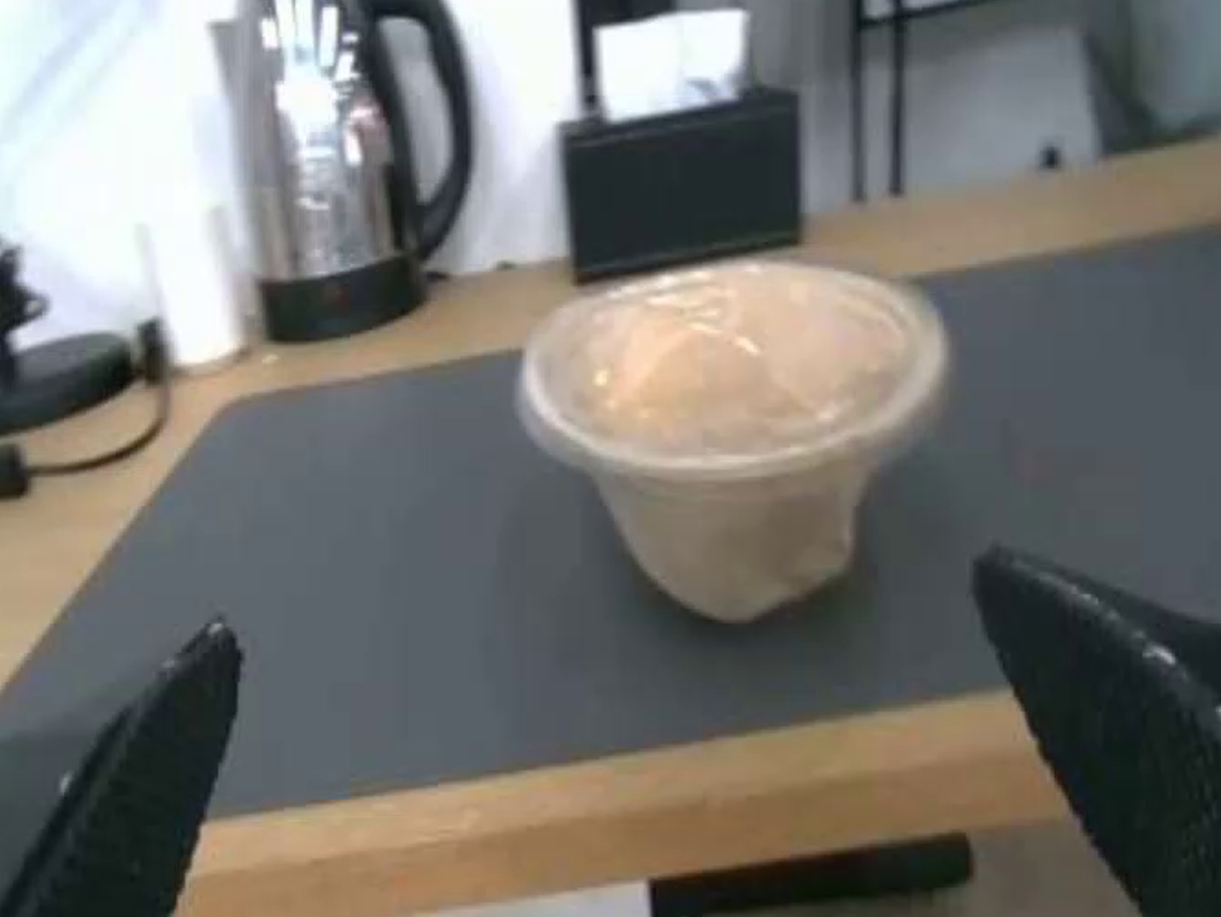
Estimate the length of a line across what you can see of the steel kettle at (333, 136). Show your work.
Physical size ≈ 19.5 cm
Edge pixels: (238, 153), (469, 114)
Size in pixels = √((469 − 238)² + (153 − 114)²) = 234 px
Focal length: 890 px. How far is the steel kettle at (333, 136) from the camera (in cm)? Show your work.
Distance from the camera = focal length × physical size / size in pixels = 890 × 19.5 / 234 = 74.2 cm
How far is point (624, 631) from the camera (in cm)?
30.2
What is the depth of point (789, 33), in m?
2.791
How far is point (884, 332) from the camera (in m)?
0.336
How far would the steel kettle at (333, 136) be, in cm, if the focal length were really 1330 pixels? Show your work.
Distance from the camera = focal length × physical size / size in pixels = 1330 × 19.5 / 234 = 110.8 cm
